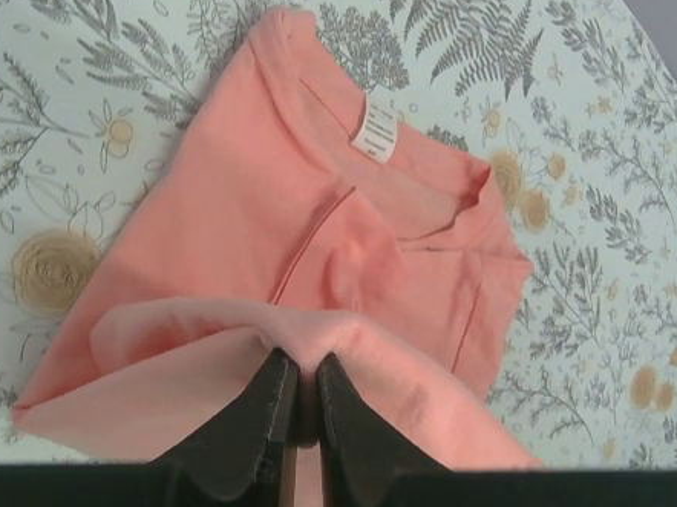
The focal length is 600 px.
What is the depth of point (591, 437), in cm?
50.1
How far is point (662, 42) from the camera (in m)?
0.48
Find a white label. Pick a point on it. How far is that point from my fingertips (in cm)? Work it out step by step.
Where the fingertips would meet: at (304, 364), depth: about 14.9 cm
White label: at (374, 140), depth: about 33.9 cm
Ahead = object depth - fingertip depth = 33.9 - 14.9 = 19.0 cm
Right of the fingertips: about 3.8 cm
Down from the fingertips: about -10.4 cm
Distance = sqrt(ahead^2 + right^2 + down^2) = sqrt(19.0^2 + 3.8^2 + (-10.4)^2) = 22.0 cm
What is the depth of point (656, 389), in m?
0.54
